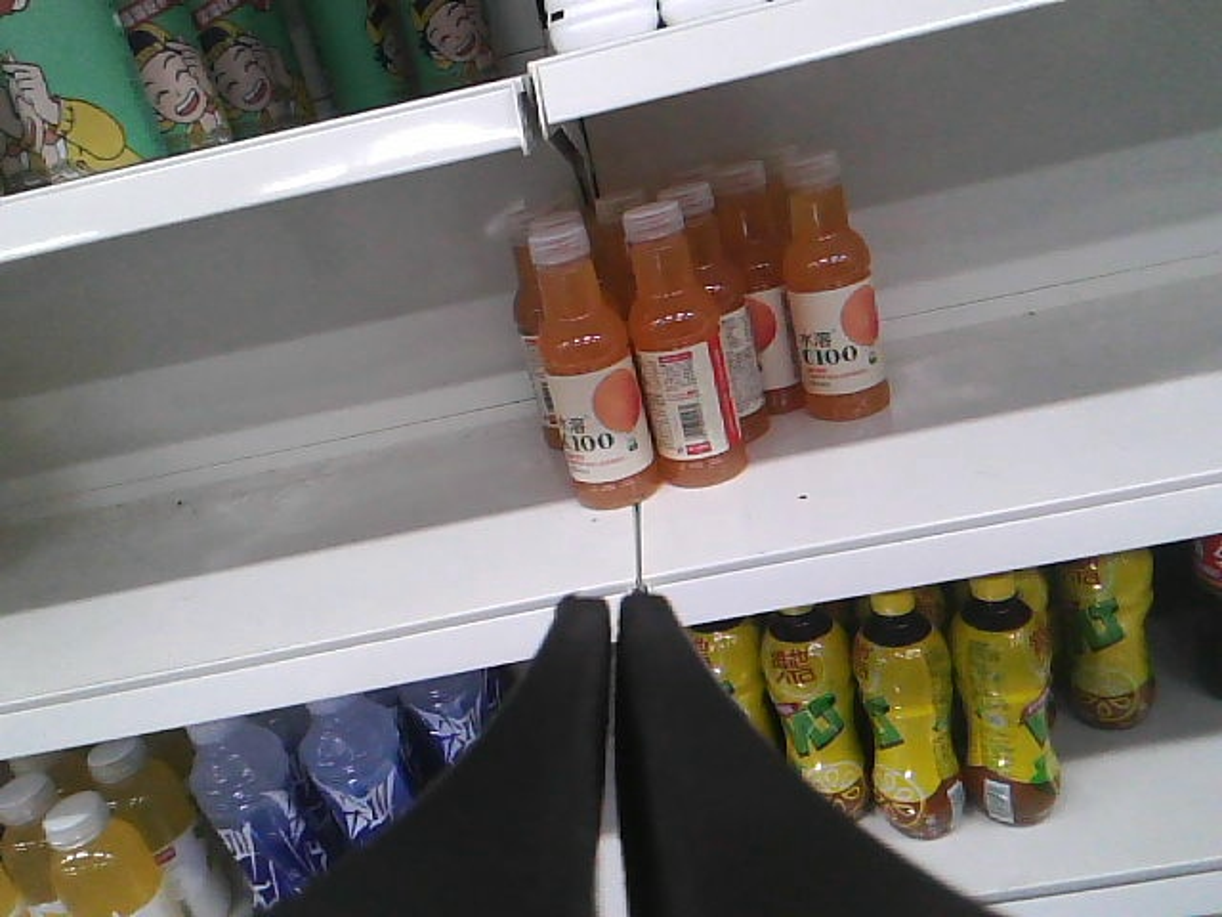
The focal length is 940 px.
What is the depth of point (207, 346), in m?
0.880
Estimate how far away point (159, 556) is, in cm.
77.8
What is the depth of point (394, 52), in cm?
72.7
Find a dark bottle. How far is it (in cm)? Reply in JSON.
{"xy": [1207, 631], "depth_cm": 76.6}
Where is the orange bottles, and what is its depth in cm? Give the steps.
Pixel: (659, 344)
Edges: (648, 204), (709, 486)
Apparent size = sqrt((709 - 648)**2 + (486 - 204)**2) = 289 px
Real size ~ 19.9 cm
Depth = focal length * real size / apparent size = 940 * 19.9 / 289 = 64.7 cm
